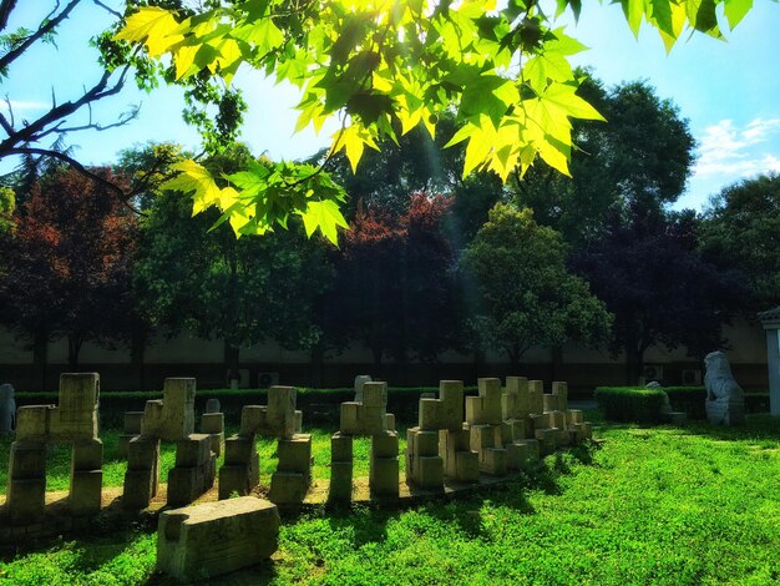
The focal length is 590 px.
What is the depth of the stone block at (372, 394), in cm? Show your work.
Endpoints: (374, 381), (374, 407)
True span ≈ 27.4 cm
Span in pixels = 407 - 381 = 26 px
Depth = focal length * true span / span in pixels = 590 * 27.4 / 26 = 621.8 cm
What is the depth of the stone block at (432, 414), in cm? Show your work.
Endpoints: (430, 398), (430, 430)
True span ≈ 36.5 cm
Span in pixels = 430 - 398 = 32 px
Depth = focal length * true span / span in pixels = 590 * 36.5 / 32 = 673.0 cm
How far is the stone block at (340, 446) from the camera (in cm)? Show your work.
Endpoints: (339, 433), (339, 462)
True span ≈ 28.9 cm
Span in pixels = 462 - 433 = 29 px
Depth = focal length * true span / span in pixels = 590 * 28.9 / 29 = 588.0 cm
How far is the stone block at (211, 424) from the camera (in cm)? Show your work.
Endpoints: (200, 423), (224, 423)
True span ≈ 28.4 cm
Span in pixels = 224 - 200 = 24 px
Depth = focal length * true span / span in pixels = 590 * 28.4 / 24 = 698.2 cm
